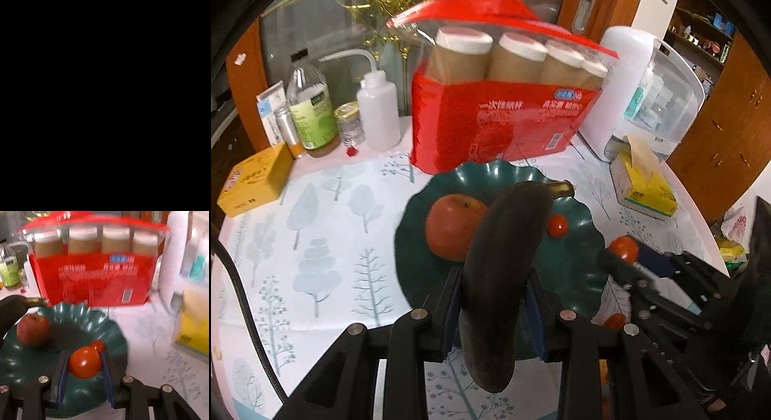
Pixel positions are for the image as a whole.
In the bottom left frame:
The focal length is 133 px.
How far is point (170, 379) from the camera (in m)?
0.182
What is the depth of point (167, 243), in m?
0.253
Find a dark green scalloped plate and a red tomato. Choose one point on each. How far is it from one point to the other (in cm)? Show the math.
Dark green scalloped plate: at (106, 328), depth: about 26.3 cm
Red tomato: at (84, 362), depth: about 10.5 cm
Offset in the image plane: about 4.6 cm
Depth offset = 26.3 - 10.5 = 15.8 cm
Distance = sqrt(offset in the image plane^2 + depth offset^2) = sqrt(4.6^2 + 15.8^2) = 16.5 cm
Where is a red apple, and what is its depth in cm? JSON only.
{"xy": [33, 331], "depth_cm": 21.2}
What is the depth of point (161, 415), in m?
0.052
